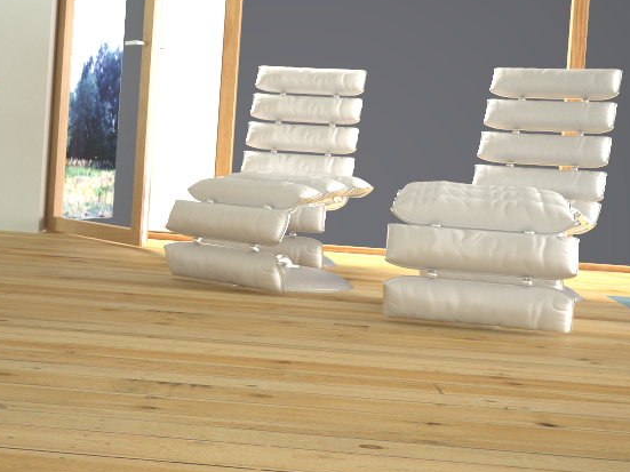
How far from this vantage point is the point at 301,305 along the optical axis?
3.34 metres

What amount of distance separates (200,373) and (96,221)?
322 cm

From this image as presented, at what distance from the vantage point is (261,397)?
2.00 m

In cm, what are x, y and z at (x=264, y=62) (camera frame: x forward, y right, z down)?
(554, -28, -96)

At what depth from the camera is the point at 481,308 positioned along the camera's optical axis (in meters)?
3.02

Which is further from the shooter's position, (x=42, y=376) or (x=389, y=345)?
(x=389, y=345)

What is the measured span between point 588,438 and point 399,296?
124 centimetres

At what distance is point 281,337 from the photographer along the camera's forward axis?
2698 mm

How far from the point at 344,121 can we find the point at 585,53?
1437 millimetres

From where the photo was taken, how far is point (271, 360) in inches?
93.5

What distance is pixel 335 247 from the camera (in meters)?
5.58

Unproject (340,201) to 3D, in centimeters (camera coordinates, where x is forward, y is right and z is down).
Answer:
(392, 10, -13)

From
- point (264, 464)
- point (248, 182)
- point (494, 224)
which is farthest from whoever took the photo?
point (248, 182)

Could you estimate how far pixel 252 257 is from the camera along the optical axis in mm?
3566

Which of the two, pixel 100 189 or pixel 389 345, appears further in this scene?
pixel 100 189

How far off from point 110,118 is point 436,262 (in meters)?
2.64

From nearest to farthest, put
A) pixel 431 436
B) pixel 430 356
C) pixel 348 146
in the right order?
pixel 431 436 < pixel 430 356 < pixel 348 146

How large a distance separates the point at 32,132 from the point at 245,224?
2.37 m

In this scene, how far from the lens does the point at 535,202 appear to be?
3142 millimetres

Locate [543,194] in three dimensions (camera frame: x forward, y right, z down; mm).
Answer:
(3300, 742, -134)

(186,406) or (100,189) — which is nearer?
(186,406)

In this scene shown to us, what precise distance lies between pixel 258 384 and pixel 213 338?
1.71ft

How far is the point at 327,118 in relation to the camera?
5082 millimetres
